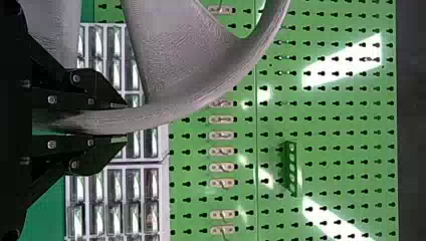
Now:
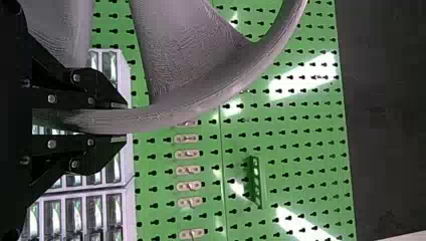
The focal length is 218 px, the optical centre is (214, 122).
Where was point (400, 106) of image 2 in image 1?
out of view
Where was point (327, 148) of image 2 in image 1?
[372, 137]
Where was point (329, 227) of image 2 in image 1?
[367, 222]
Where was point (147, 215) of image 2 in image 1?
[179, 192]
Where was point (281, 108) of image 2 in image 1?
[323, 93]
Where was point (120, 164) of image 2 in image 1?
[157, 140]
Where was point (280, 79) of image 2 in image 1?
[324, 61]
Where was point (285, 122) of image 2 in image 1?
[327, 107]
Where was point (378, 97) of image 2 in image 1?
out of view
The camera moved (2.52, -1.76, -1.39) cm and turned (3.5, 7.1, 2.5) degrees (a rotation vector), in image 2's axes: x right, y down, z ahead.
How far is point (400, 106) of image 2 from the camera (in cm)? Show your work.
Same point in image 1: out of view, so can't triangulate
Estimated depth ≈ 94.3 cm
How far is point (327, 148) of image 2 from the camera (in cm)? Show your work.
Same point in image 1: (372, 137)
Lens distortion: small
Corrected for the turn = (372, 137) rotated by (-3.5, -7.1, -2.5) degrees = (335, 143)
Shift in x = 335 - 327 = 8 px, too small to triangulate
Estimated depth ≈ 78.0 cm
